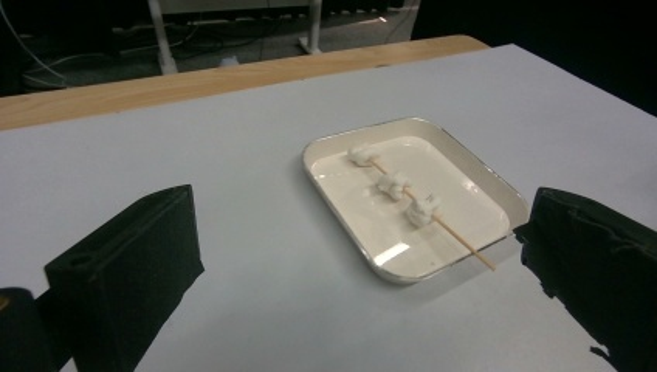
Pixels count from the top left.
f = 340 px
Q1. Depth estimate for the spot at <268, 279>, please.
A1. Approximately 22 centimetres

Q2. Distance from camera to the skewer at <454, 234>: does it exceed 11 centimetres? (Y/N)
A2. Y

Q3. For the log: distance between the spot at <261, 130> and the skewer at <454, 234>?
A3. Approximately 20 centimetres

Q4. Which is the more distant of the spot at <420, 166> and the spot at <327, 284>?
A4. The spot at <420, 166>

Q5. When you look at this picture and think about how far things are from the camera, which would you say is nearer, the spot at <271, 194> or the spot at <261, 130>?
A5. The spot at <271, 194>

